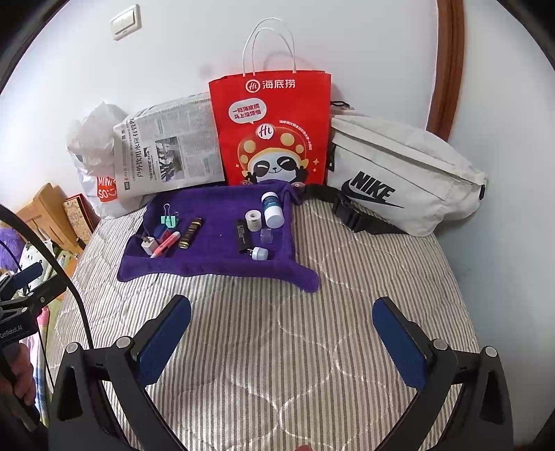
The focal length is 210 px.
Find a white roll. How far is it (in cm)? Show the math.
Pixel: (253, 217)
Opposite edges: (252, 209), (254, 231)
Apparent size = √((254 − 252)² + (231 − 209)²) = 22 px
Real size ≈ 4.1 cm
Depth = focal length × real size / apparent size = 210 × 4.1 / 22 = 39.1 cm
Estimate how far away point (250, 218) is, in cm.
39.6
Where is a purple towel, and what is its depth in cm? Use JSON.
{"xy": [226, 201], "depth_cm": 47.3}
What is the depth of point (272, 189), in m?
0.457
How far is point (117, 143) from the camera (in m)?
0.361
